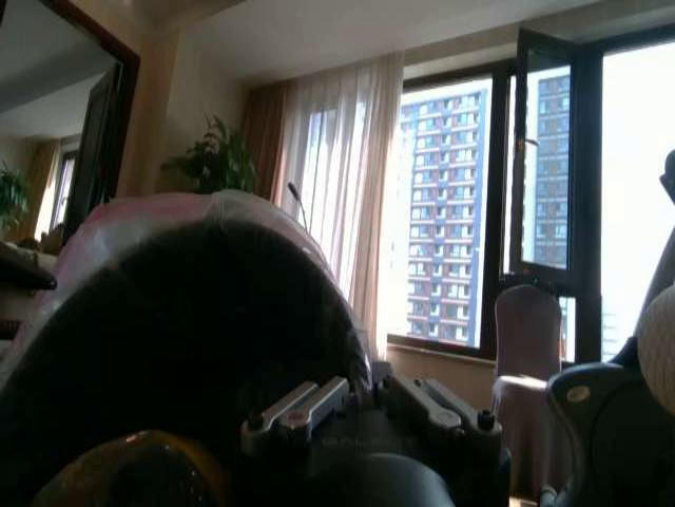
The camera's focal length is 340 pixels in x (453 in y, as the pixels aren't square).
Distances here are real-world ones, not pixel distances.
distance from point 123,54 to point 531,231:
3.44 metres
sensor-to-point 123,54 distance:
2.92 metres
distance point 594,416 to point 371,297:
1.59 metres
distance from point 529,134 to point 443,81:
0.90 metres
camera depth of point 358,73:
3.16 metres
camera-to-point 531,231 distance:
2.37 metres
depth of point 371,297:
2.74 metres
